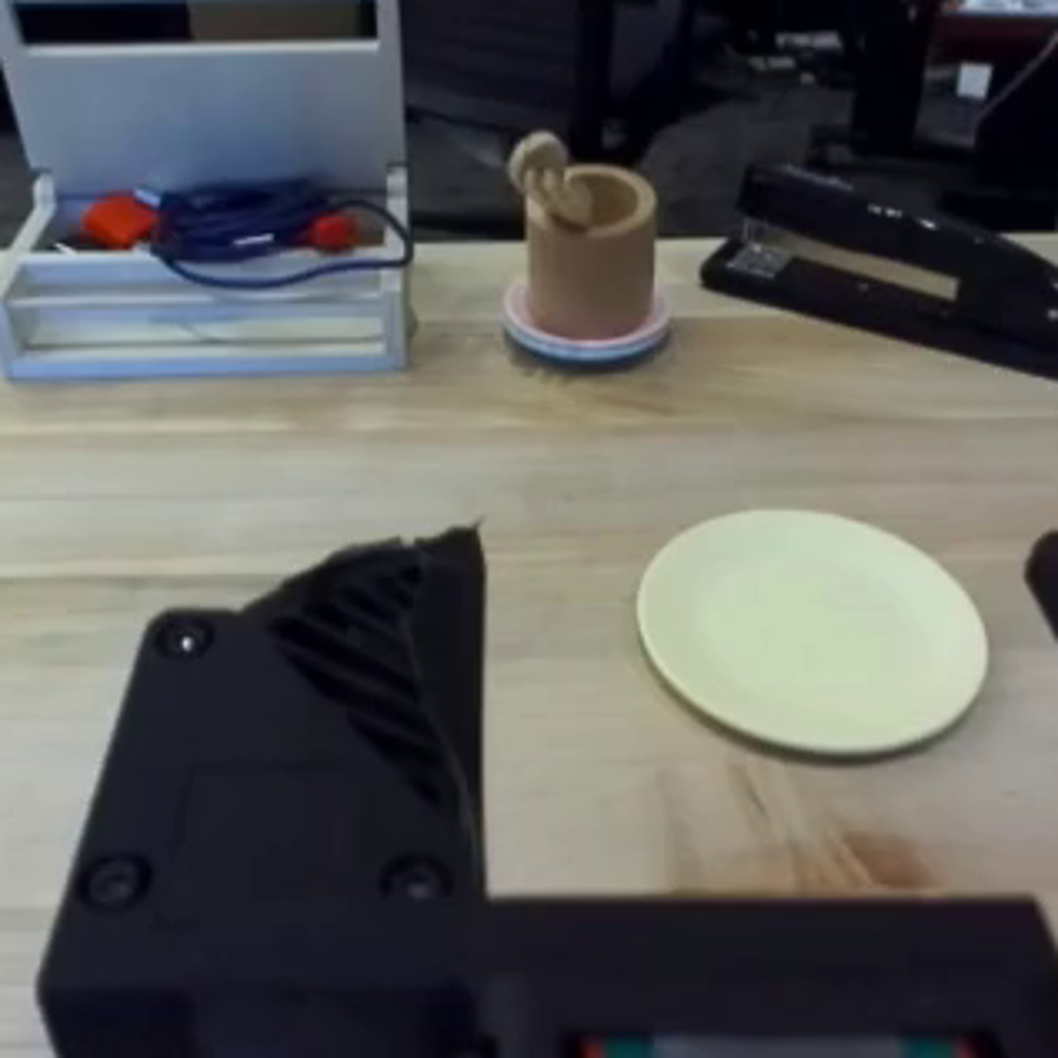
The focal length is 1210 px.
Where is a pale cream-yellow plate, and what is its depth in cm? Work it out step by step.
Location: (812, 625)
Edge pixels: (640, 591), (986, 678)
Span in pixels = sqrt((986 - 640)^2 + (678 - 591)^2) = 357 px
Actual span: about 11.6 cm
Depth = focal length * actual span / span in pixels = 1210 * 11.6 / 357 = 39.3 cm
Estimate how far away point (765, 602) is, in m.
0.427
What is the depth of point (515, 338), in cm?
56.1
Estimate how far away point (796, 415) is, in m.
0.526
